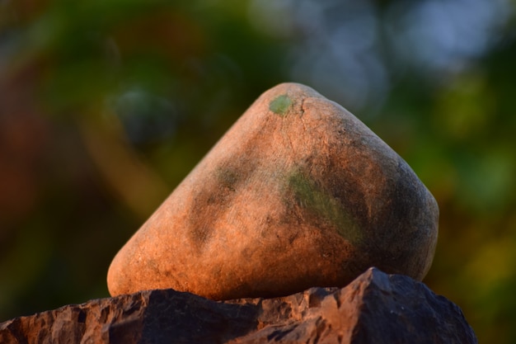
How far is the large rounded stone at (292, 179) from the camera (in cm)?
132.4
